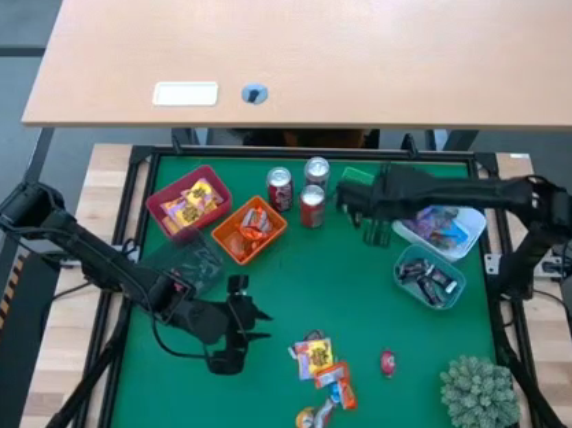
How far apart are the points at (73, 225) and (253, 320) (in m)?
0.331
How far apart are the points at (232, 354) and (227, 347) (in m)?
0.029
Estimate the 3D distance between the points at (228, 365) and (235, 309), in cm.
10.2
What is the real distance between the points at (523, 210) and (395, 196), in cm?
19.5
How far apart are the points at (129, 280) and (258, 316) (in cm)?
26.2
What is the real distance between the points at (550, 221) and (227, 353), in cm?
58.9
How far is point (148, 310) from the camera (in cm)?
72.8
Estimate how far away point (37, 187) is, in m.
0.709
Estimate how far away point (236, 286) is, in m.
0.835
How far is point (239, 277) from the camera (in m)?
0.841
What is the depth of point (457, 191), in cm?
70.7
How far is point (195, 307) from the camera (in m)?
0.690
